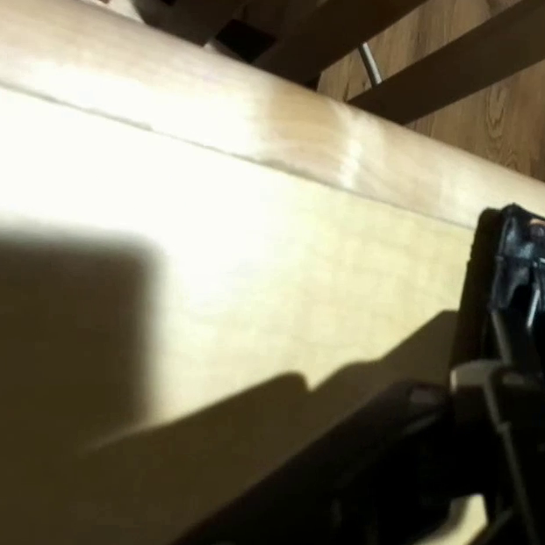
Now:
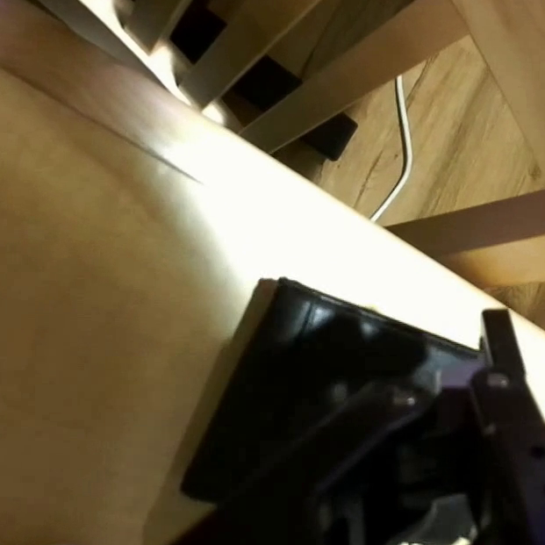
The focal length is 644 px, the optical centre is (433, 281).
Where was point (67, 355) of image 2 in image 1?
hidden
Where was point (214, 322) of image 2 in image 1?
hidden
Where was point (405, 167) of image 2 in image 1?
hidden
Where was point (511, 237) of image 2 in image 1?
out of view
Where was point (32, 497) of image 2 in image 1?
out of view
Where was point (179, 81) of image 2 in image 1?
hidden
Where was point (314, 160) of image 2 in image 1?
hidden
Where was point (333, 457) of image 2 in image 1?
on the gripper
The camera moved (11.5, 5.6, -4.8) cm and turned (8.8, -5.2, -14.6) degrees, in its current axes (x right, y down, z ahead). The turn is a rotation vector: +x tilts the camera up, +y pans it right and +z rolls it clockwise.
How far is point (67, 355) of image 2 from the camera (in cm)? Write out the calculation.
In image 1: hidden, so can't triangulate
Estimated depth ≈ 21.7 cm
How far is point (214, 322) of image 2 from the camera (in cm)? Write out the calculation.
In image 1: hidden, so can't triangulate
Estimated depth ≈ 24.0 cm
